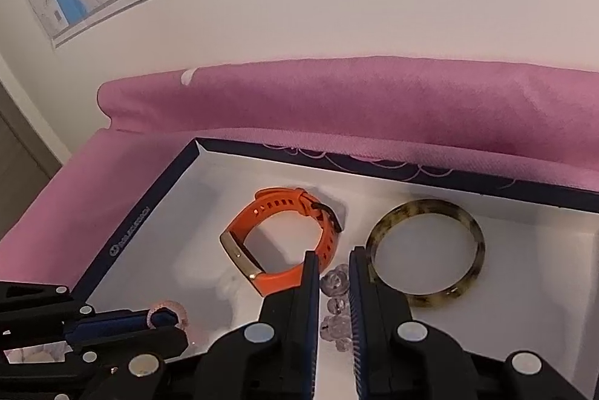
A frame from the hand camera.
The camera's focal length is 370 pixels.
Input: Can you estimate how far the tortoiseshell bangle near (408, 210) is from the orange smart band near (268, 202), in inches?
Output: 3.4 in
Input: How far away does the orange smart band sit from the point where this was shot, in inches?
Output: 9.0 in
